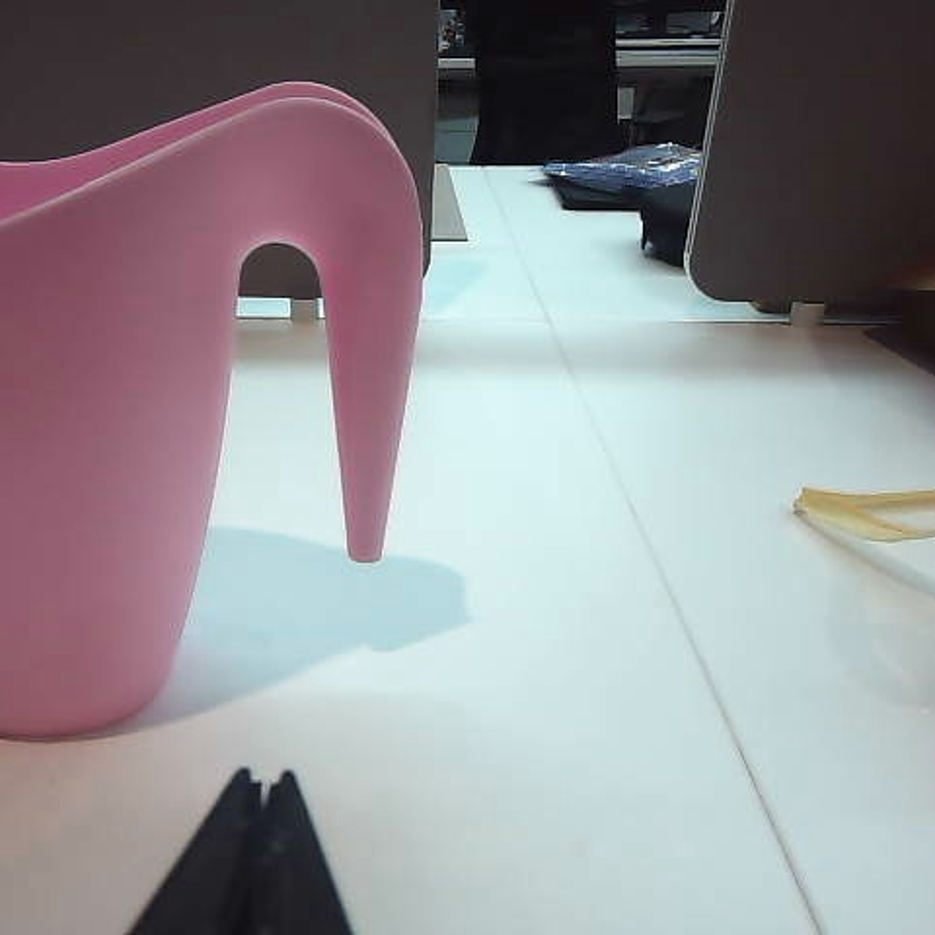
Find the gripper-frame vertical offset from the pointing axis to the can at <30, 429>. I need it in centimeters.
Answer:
It's 3.2 cm down.
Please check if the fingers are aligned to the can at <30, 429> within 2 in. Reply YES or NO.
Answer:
NO
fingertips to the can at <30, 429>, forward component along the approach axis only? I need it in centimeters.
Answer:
About 13.9 cm, forward only.
